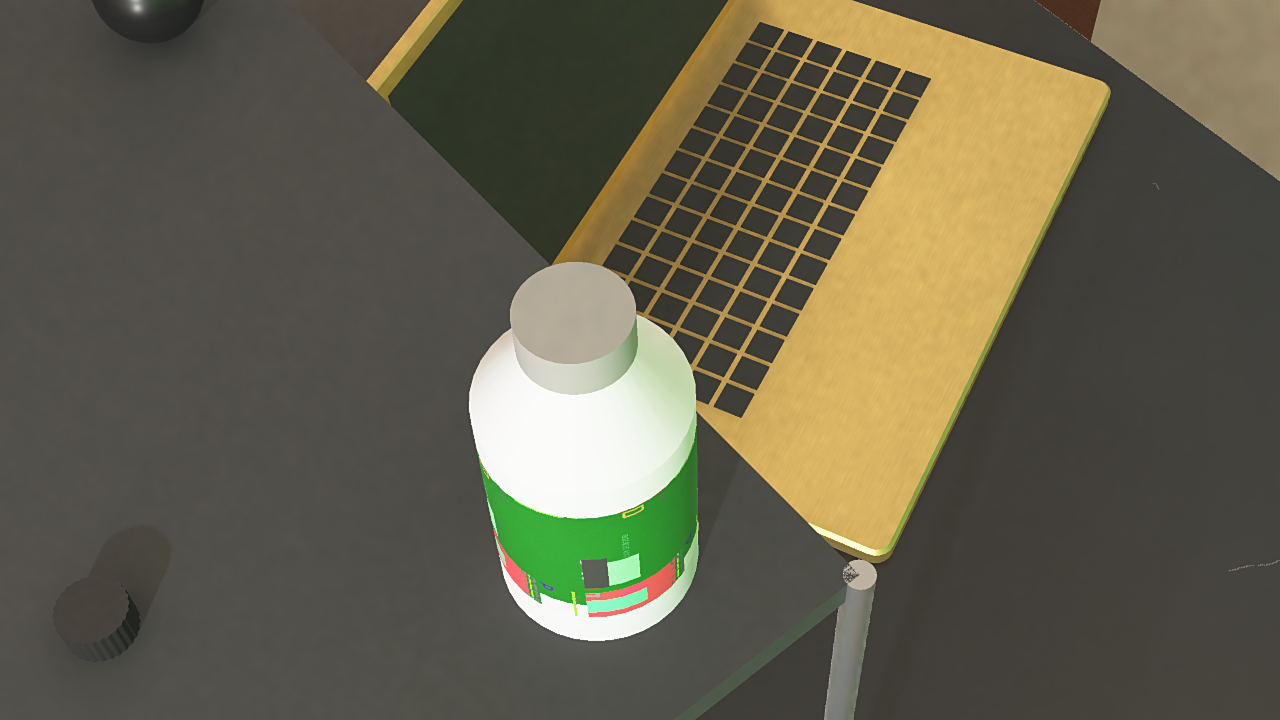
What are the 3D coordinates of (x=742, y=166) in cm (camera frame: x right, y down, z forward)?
(5.8, -11.0, 100.1)

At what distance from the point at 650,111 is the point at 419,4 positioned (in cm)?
18.8

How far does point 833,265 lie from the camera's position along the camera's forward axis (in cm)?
96.0

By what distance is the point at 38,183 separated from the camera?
1.972 ft

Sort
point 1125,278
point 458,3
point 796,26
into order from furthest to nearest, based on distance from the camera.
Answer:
point 796,26, point 1125,278, point 458,3

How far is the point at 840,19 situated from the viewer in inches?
41.97

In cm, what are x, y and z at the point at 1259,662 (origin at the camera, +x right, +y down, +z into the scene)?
(29.4, 14.4, 83.3)

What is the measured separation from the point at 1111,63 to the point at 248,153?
0.623 m

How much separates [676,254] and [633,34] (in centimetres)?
12.3

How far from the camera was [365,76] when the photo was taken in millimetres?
1069

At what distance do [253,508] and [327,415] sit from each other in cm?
3.8

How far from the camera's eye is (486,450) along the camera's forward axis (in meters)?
0.437

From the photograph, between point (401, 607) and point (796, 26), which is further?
point (796, 26)

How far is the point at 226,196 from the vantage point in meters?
0.595

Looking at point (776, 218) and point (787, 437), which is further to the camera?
point (776, 218)

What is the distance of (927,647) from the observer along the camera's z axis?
0.843 meters

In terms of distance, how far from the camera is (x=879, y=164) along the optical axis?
1.000m
